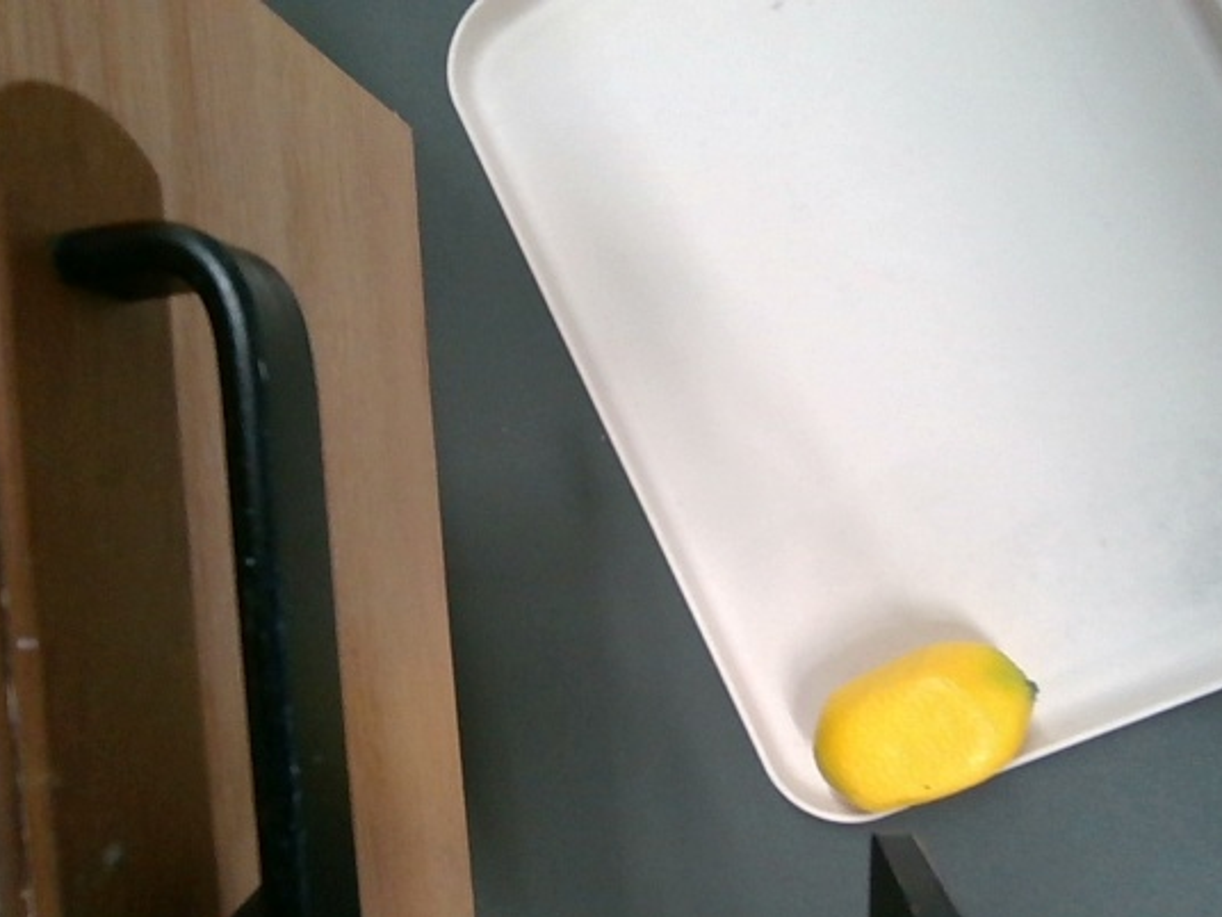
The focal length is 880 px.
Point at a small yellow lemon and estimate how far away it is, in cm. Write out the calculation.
Pixel: (922, 724)
Endpoints: (819, 768), (1031, 683)
Size in the image = √((1031 − 819)² + (768 − 683)²) = 228 px
Physical size ≈ 8.3 cm
Distance = focal length × physical size ÷ size in the image = 880 × 8.3 ÷ 228 = 32.0 cm
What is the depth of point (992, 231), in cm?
33.8
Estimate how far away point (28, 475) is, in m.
0.118
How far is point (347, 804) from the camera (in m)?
0.124
